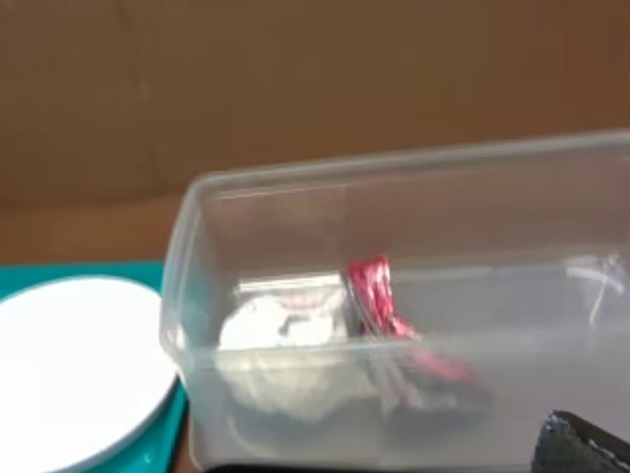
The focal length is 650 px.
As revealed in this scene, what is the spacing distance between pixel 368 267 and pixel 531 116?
279 mm

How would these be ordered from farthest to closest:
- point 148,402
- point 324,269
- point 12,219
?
point 12,219, point 324,269, point 148,402

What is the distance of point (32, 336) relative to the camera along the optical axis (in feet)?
1.522

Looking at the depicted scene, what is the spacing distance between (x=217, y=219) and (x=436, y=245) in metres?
0.166

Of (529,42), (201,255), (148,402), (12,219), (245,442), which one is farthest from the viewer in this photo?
(12,219)

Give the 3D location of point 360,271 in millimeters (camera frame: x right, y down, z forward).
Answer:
(30, 24, 456)

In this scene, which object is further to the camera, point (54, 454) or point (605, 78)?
point (605, 78)

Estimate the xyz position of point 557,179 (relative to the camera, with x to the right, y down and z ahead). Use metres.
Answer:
(0.165, -0.040, 0.472)

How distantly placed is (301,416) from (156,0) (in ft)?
1.286

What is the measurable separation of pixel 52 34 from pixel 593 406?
0.513 m

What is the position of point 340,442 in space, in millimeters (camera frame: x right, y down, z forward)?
(13, 110, 357)

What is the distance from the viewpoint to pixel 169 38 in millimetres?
573

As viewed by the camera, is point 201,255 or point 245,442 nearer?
point 245,442

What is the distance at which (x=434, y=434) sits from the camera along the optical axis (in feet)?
1.161

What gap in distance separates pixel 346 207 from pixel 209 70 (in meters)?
0.215

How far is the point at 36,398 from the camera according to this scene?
41.8 centimetres

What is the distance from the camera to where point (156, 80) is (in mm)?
594

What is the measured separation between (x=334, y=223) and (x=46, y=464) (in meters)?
0.252

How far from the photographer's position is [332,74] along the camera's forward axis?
0.602 metres

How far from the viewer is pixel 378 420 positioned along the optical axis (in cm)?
34.6

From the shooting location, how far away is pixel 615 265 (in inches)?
19.41

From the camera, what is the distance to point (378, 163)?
461 millimetres
